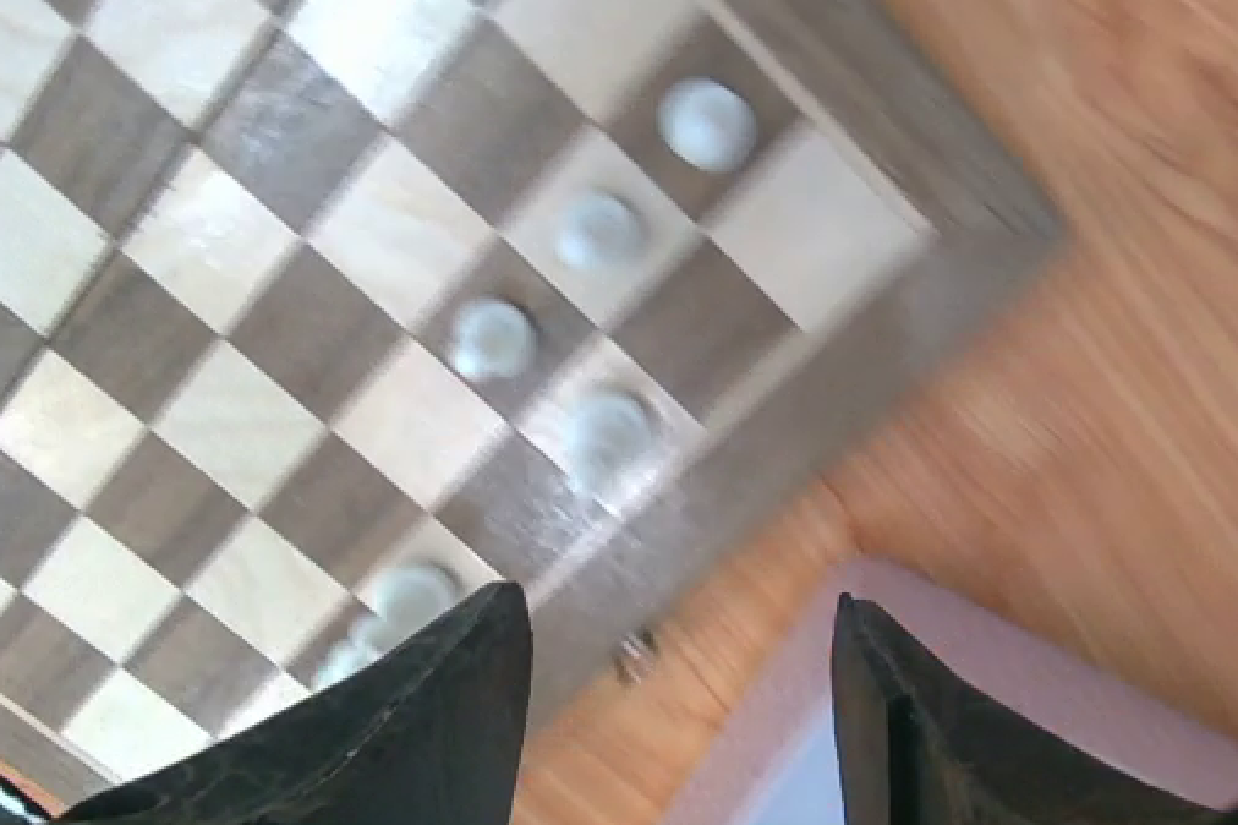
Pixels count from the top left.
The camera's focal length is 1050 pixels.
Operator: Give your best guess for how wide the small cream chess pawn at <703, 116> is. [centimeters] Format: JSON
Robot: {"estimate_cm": 2.0}
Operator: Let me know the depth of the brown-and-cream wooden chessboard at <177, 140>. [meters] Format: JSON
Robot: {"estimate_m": 0.217}
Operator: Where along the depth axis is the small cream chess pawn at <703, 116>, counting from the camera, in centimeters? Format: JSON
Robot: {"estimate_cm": 20.6}
